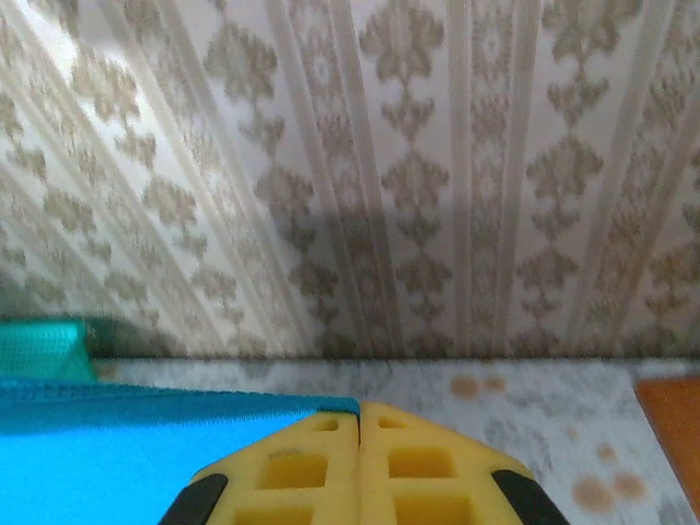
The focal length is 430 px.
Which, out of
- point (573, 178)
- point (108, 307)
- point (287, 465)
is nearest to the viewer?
point (287, 465)

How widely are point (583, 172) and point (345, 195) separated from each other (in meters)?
0.234

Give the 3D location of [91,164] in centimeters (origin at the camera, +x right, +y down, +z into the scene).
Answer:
(-29.0, -10.8, 46.8)

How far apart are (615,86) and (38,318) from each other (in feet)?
2.776

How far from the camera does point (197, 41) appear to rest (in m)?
0.363

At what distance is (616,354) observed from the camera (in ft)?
1.904

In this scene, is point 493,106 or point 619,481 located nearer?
point 493,106

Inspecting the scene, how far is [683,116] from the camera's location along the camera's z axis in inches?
14.03

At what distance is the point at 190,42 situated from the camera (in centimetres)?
36.4

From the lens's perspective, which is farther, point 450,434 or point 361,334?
point 361,334

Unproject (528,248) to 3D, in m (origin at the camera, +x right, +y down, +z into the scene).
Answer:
(0.196, -0.015, 0.475)

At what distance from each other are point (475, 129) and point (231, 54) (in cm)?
22.6

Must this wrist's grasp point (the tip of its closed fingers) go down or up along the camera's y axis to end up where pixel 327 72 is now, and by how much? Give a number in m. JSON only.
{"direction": "up", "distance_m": 0.200}

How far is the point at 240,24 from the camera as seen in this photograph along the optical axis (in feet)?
1.148

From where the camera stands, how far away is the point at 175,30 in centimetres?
35.9

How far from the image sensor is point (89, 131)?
1.439ft

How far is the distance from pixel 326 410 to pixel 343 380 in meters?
0.553

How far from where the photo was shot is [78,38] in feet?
1.225

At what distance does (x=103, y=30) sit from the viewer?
0.365 m

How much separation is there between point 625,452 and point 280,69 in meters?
0.550

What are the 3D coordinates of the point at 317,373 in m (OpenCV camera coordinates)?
(-0.053, 0.165, 0.635)

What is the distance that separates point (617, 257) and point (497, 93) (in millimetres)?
243

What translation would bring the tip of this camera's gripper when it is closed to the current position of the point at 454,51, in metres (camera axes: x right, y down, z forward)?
(0.081, -0.206, 0.252)

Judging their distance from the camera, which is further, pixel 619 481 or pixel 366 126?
pixel 619 481

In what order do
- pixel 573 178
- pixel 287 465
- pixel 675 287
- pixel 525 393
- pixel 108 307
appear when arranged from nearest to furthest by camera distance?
pixel 287 465
pixel 573 178
pixel 675 287
pixel 525 393
pixel 108 307

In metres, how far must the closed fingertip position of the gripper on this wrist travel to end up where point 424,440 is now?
0.024

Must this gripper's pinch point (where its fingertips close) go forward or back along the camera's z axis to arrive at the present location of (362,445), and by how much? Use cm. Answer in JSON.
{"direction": "back", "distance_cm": 2.2}
